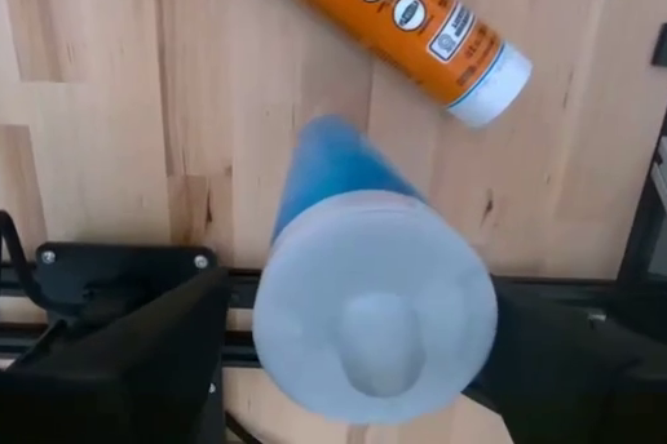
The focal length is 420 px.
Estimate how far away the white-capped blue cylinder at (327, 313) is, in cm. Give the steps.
Actual size: about 4.7 cm
Edge pixels: (268, 372), (433, 210)
Size in pixels = sqrt((433 - 268)^2 + (372 - 210)^2) = 231 px
Distance from the camera = focal length * actual size / size in pixels = 420 * 4.7 / 231 = 8.5 cm
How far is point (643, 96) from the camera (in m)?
0.277
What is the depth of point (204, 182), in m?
0.294
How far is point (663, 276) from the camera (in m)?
0.298
